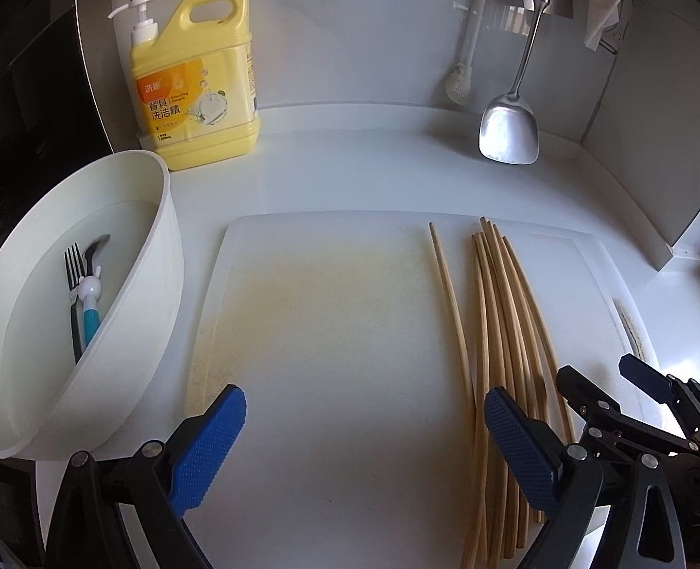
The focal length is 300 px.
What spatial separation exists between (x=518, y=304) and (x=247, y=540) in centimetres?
22.5

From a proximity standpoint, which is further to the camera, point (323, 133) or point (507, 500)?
point (323, 133)

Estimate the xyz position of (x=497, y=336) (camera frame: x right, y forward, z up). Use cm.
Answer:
(9.2, 16.9, -3.2)

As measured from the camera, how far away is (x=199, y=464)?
67 millimetres

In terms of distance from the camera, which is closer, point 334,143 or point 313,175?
point 313,175

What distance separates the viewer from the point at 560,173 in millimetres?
359

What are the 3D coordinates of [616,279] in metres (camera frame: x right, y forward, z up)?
(0.278, 0.219, 0.011)

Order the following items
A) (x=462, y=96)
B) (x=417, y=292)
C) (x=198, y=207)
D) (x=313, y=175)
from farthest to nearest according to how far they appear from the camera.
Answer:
(x=462, y=96), (x=313, y=175), (x=198, y=207), (x=417, y=292)

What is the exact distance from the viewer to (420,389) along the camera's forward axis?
157mm

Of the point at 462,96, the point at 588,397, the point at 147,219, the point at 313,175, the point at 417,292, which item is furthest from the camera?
the point at 462,96

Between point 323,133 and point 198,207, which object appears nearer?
point 198,207

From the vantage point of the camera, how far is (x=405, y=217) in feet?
0.796

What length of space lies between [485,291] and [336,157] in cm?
22.5

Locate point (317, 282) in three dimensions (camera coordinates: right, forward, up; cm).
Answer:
(-2.2, 20.0, 0.2)

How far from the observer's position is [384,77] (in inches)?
12.85

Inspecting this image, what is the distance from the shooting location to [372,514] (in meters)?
0.116

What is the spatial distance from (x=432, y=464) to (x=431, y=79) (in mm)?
428

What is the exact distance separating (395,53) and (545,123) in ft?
0.904

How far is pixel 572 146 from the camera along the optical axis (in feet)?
1.253

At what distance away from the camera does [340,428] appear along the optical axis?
0.473ft

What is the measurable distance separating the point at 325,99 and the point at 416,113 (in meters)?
0.125

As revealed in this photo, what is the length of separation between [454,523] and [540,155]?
0.508 meters

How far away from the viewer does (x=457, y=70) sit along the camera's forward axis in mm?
306
